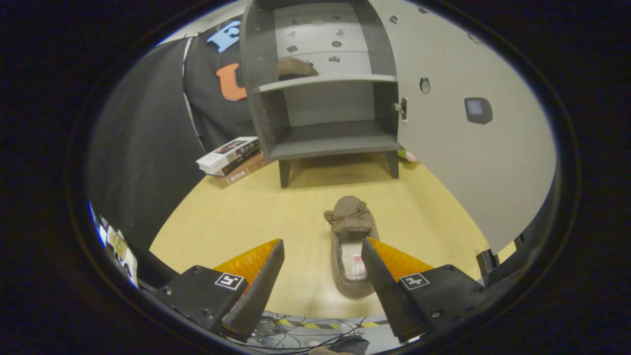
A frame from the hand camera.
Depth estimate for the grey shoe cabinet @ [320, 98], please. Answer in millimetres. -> 539 mm or so.
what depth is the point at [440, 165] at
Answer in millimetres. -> Roughly 213 mm from the viewpoint.
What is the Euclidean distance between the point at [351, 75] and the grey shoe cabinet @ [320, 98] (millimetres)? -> Around 275 mm.
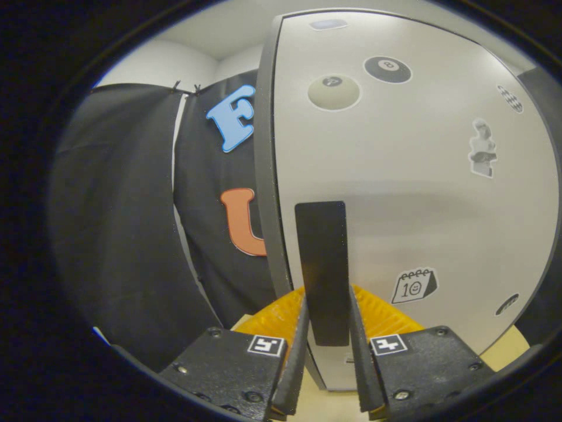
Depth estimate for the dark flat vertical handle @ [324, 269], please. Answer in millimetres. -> 108 mm or so.
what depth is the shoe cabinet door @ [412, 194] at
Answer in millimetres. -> Roughly 114 mm from the viewpoint.
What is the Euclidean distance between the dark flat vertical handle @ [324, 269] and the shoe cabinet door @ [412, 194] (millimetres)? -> Around 88 mm.
